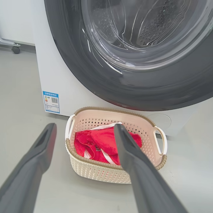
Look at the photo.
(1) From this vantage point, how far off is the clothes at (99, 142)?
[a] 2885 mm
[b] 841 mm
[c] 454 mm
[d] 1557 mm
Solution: c
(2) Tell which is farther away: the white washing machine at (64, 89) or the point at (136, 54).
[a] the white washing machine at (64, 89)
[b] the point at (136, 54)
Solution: a
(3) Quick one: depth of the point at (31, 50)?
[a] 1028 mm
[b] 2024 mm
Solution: a
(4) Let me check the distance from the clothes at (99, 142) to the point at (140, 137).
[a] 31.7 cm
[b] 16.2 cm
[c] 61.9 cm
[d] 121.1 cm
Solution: b
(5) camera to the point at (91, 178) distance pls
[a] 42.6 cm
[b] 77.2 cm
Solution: a
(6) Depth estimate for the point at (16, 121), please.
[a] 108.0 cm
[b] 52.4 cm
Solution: b
